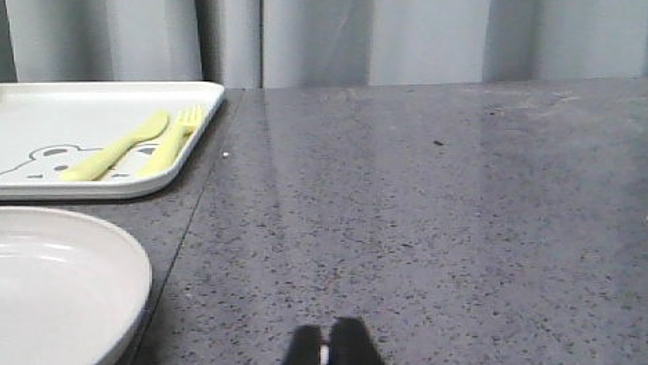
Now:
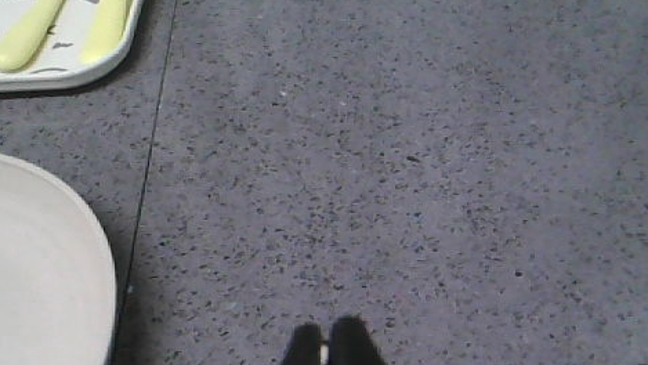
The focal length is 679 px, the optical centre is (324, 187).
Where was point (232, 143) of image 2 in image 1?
[254, 233]
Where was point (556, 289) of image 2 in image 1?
[528, 323]
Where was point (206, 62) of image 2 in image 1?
[237, 189]
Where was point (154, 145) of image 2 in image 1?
[187, 233]
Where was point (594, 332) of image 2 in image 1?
[563, 350]
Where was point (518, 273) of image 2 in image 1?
[496, 313]
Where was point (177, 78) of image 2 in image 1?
[212, 197]
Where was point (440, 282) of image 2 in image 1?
[427, 317]
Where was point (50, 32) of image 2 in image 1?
[111, 168]
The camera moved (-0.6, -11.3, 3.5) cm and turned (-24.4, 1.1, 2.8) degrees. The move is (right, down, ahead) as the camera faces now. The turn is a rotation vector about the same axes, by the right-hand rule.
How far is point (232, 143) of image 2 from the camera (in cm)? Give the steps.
Match in image 1: (254, 233)
Lens distortion: small
Without the rotation = (254, 233) rotated by (24.4, -1.1, -2.8) degrees = (231, -63)
Disparity in y = -63 - 143 = -206 px
Pixels from centre = -63 - 187 = -250 px
Depth = (focal length · move down - pixels from centre · move ahead) / disparity = (679 · (-11.3) - (-250) · 3.5) / (-206) = (-7672.7 - (-875)) / (-206) = -6797.7 / (-206) = 33.0 cm
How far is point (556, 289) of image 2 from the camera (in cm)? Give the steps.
Match in image 1: (528, 323)
Lens distortion: small
Without the rotation = (528, 323) rotated by (24.4, -1.1, -2.8) degrees = (515, 19)
Disparity in y = 19 - 289 = -270 px
Pixels from centre = 19 - 187 = -168 px
Depth = (focal length · move down - pixels from centre · move ahead) / disparity = (679 · (-11.3) - (-168) · 3.5) / (-270) = (-7672.7 - (-588)) / (-270) = -7084.7 / (-270) = 26.2 cm
